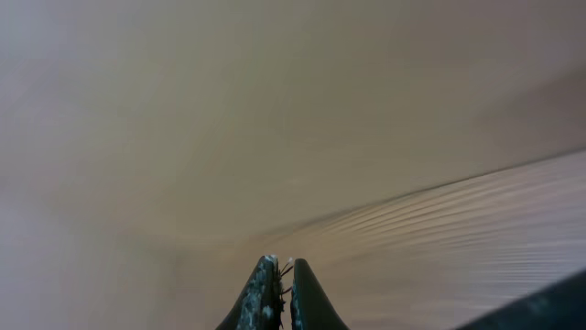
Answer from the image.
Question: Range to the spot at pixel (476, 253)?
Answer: Approximately 30.5 cm.

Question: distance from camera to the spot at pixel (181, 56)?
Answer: Approximately 27.3 cm.

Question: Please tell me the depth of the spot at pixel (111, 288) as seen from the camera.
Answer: Approximately 99.2 cm.

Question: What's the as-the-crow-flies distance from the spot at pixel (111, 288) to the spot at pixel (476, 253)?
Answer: Approximately 110.1 cm.

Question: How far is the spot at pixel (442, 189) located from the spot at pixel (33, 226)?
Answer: Approximately 113.2 cm.

